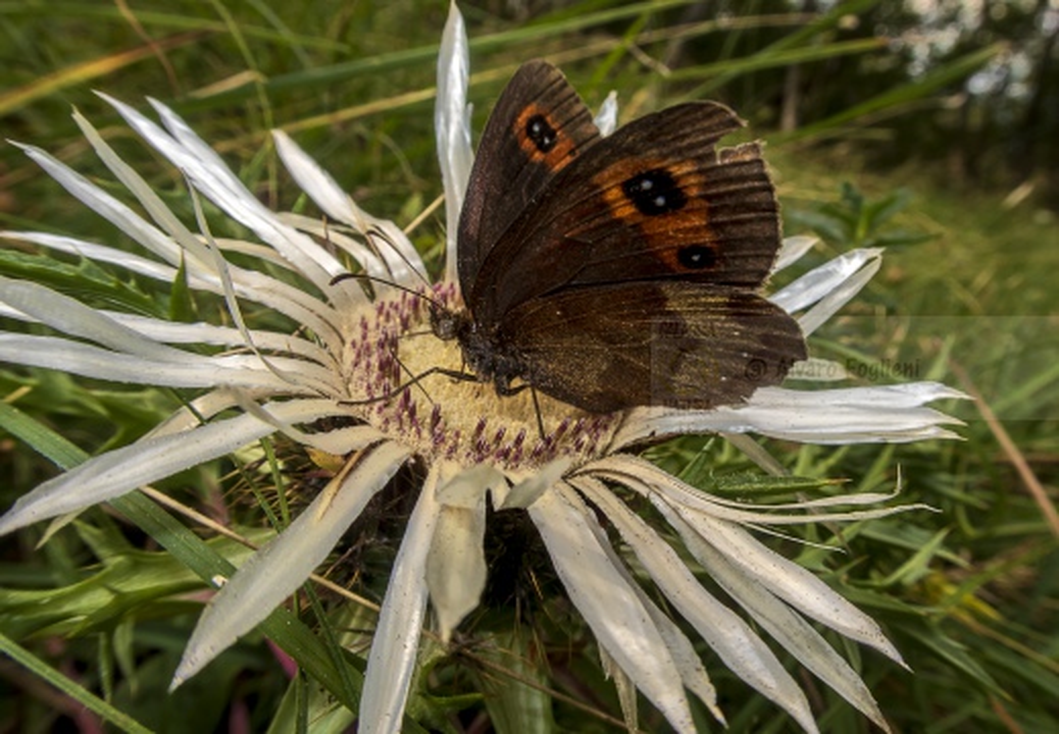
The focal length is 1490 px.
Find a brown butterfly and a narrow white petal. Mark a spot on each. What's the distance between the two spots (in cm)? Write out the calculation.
Brown butterfly: pixel (617, 257), depth ≈ 9.8 cm
Narrow white petal: pixel (809, 416), depth ≈ 9.6 cm
Gap in the image plane ≈ 1.6 cm
Depth gap = 9.8 − 9.6 = 0.2 cm
Total distance = √(gap in the image plane² + depth gap²) = √(1.6² + 0.2²) = 1.6 cm
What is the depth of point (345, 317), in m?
0.105
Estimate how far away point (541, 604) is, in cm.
8.9
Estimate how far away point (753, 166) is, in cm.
9.3
